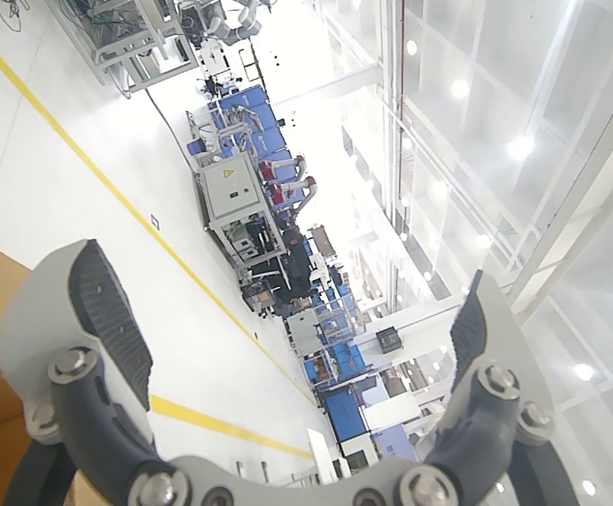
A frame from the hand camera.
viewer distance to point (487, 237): 20.7 feet.
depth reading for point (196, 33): 11.9 feet.
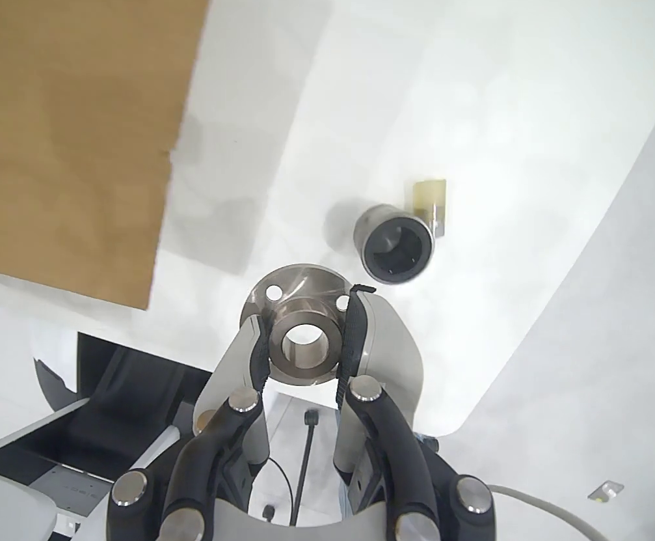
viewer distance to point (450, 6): 0.8 feet.
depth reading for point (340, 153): 0.9 feet.
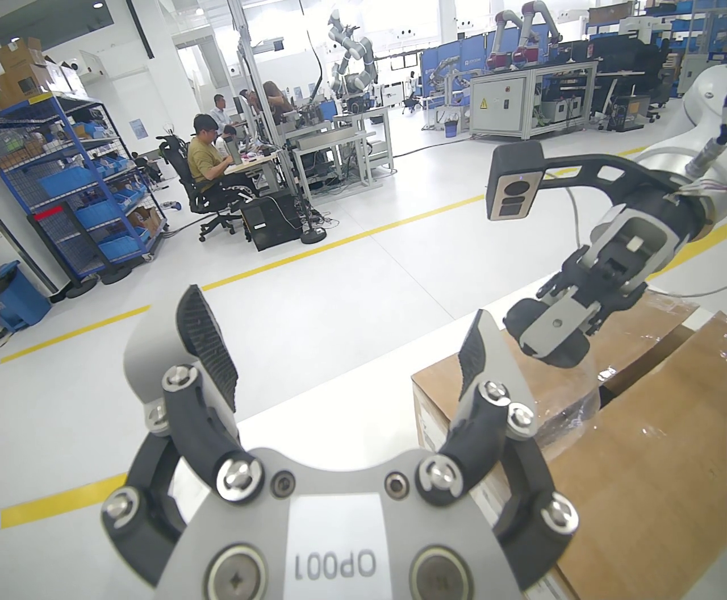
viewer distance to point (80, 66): 14.8 feet.
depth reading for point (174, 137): 9.7 feet.
